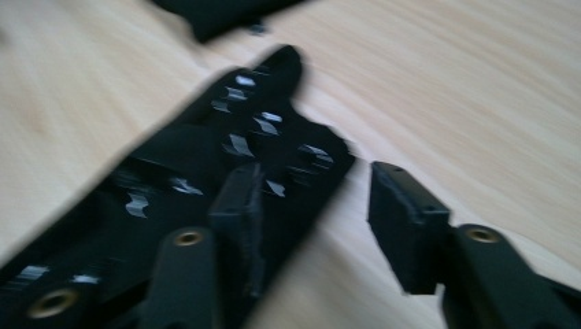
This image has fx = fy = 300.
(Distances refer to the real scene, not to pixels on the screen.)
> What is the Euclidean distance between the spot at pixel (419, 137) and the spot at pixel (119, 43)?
0.193 m.
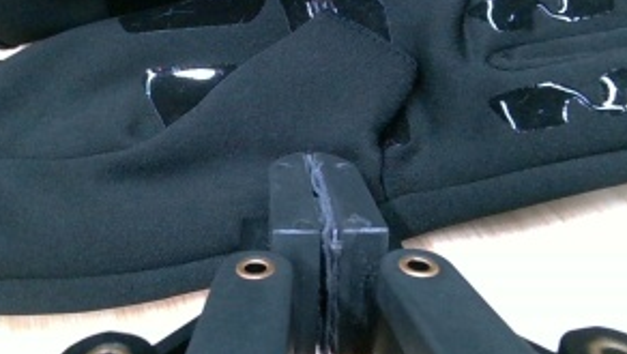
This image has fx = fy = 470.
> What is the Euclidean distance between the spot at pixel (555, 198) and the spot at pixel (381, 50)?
0.056 m.
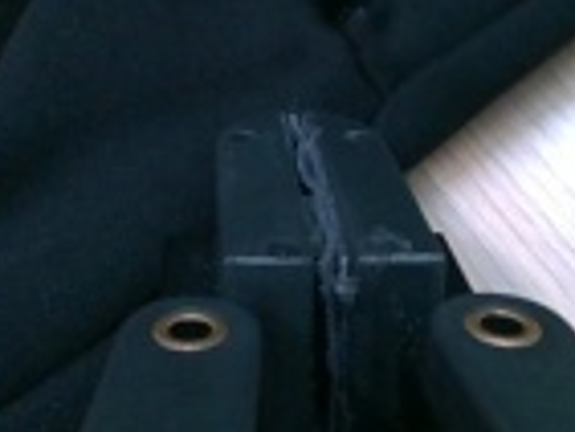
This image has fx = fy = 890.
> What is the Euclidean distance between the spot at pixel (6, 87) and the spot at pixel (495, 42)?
0.063 m.
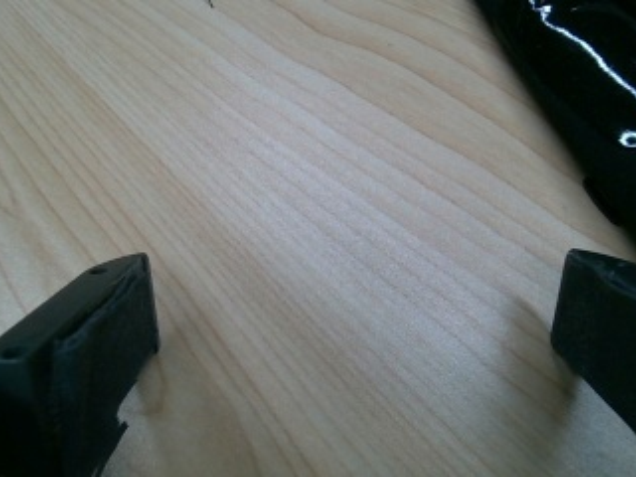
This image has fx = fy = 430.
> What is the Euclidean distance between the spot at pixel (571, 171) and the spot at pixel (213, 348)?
0.105 m.
